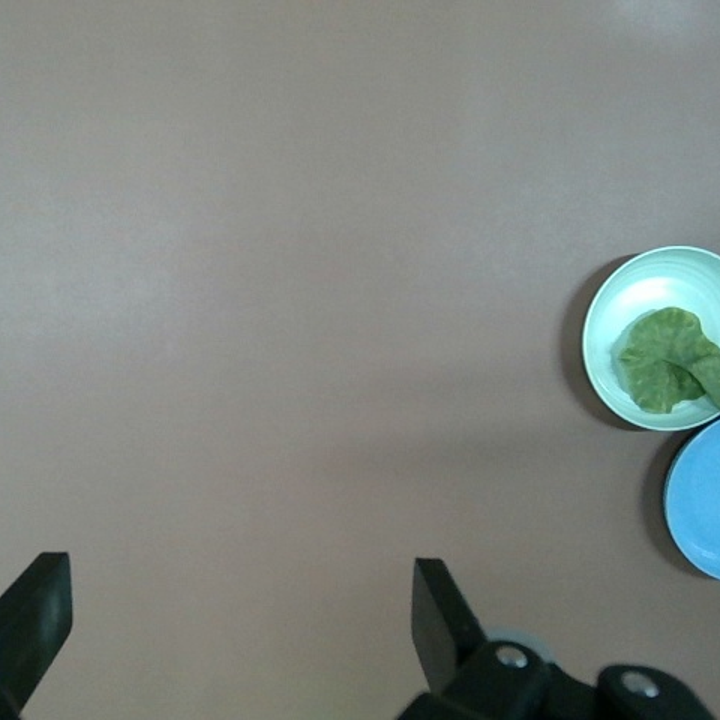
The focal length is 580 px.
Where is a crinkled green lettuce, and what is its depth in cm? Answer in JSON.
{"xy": [672, 363], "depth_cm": 62.5}
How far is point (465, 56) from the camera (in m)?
0.601
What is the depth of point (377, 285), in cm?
62.1
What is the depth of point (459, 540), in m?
0.652
